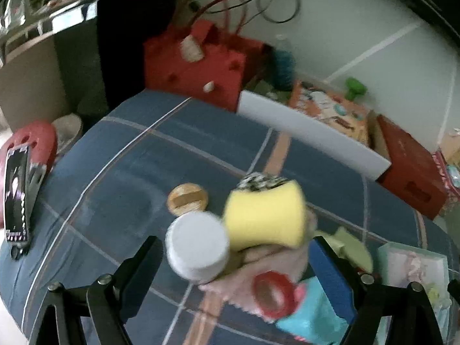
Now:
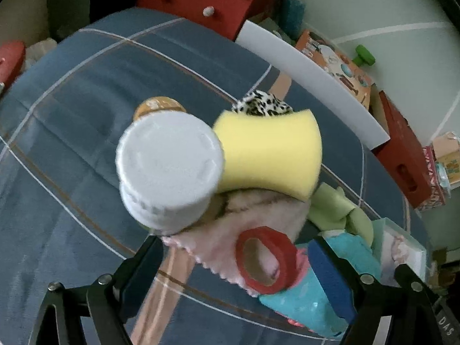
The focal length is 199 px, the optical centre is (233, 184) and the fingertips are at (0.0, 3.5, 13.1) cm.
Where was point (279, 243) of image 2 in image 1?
[280, 281]
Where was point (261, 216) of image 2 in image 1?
[269, 263]
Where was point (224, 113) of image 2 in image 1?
[232, 192]
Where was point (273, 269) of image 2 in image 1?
[282, 300]
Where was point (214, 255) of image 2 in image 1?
[237, 295]
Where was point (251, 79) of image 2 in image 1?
[254, 150]
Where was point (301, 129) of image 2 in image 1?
[287, 197]
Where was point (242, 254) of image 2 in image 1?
[257, 292]
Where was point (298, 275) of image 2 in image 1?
[298, 303]
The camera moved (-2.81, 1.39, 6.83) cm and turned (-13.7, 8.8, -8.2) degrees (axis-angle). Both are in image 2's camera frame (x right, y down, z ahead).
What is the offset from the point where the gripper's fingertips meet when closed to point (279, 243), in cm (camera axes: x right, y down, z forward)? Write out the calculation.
In image 1: (280, 281)
Lens distortion: significant, but it mostly cancels in the depth
Without the rotation = (280, 281) rotated by (13.7, -8.8, 8.2) degrees = (237, 229)
Disparity in x = 237 - 279 = -42 px
Pixels from centre = 237 - 233 = 4 px
Depth = (focal length · move right - pixels from centre · move ahead) / disparity = (199 · (-2.81) - 4 · 6.83) / (-42) = (-559.19 - 27.32) / (-42) = -586.51 / (-42) = 14.0 cm
Right of the camera ≈ 3.3 cm
Down from the camera ≈ 4.3 cm
Offset = (right, down, depth) - fingertips = (3.3, 4.3, 14.0) - (0.0, 3.5, 13.1) = (3.3, 0.8, 0.9) cm
Between the fingers? maybe
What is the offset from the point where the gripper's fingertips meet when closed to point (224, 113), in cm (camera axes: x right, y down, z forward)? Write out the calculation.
In image 1: (232, 192)
Lens distortion: too large to triangulate
Estimated depth ≈ 18.2 cm
Right of the camera ≈ -0.9 cm
Down from the camera ≈ -6.8 cm
Offset = (right, down, depth) - fingertips = (-0.9, -6.8, 18.2) - (0.0, 3.5, 13.1) = (-0.9, -10.3, 5.1) cm
Between the fingers? no
